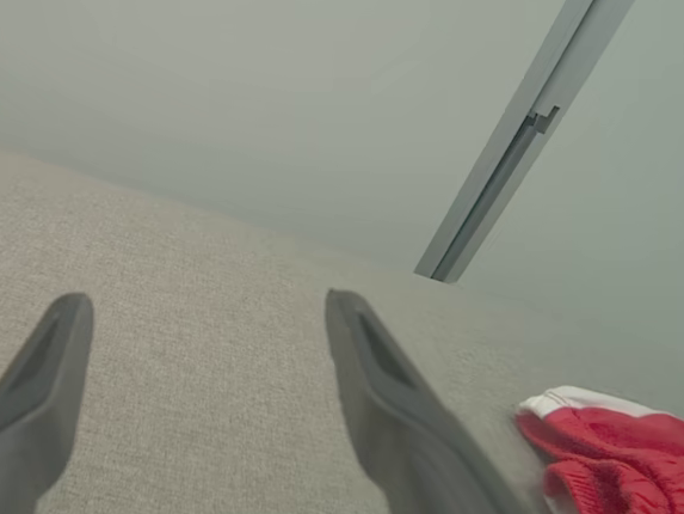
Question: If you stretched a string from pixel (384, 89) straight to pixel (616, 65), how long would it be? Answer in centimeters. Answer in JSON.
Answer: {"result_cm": 26.8}

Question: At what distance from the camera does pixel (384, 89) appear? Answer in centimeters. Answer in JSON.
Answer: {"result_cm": 70.7}

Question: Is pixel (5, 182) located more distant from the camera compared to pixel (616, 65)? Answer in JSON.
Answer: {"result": false}

